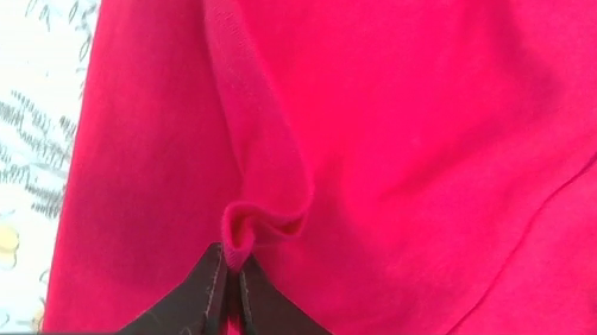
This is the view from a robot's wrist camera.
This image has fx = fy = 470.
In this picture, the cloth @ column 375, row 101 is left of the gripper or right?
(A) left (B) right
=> B
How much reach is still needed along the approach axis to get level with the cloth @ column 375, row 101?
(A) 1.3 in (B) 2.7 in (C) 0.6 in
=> A
